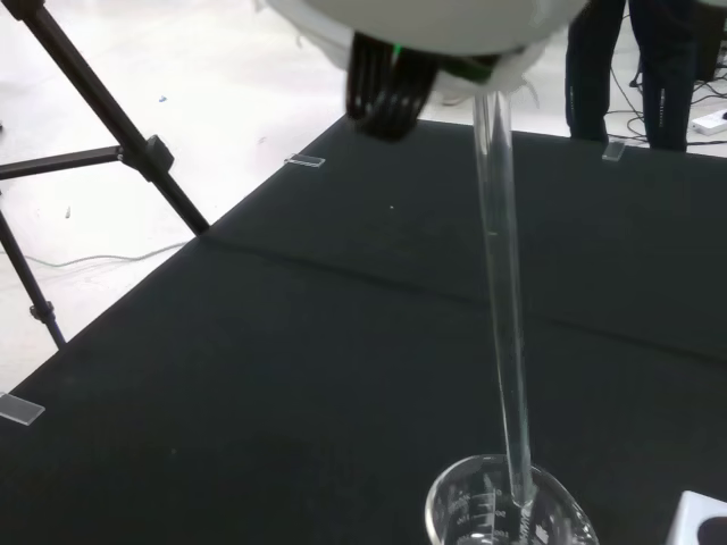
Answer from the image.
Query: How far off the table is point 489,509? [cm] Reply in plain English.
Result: It's 6.1 centimetres up.
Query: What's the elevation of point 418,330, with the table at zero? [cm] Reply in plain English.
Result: Its height is 0.0 centimetres.
